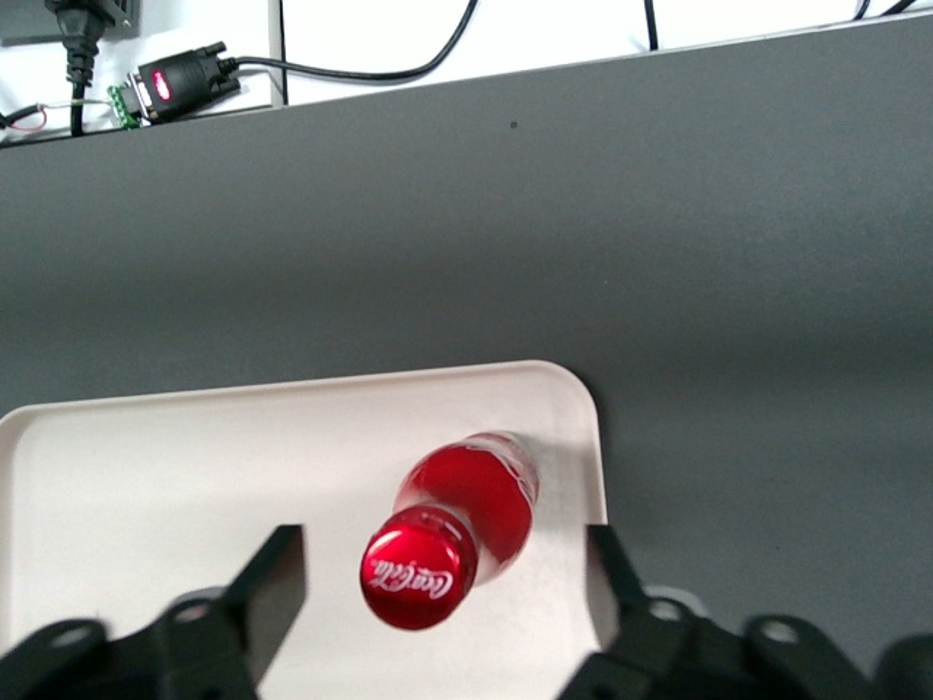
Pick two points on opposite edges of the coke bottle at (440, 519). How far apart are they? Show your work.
Physical size ~ 4.8 cm
Opposite edges: (403, 482), (496, 575)
Size in the image = sqrt((496 - 403)**2 + (575 - 482)**2) = 132 px
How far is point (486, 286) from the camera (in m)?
0.332
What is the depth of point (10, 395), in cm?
36.0
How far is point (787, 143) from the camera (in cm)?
32.2
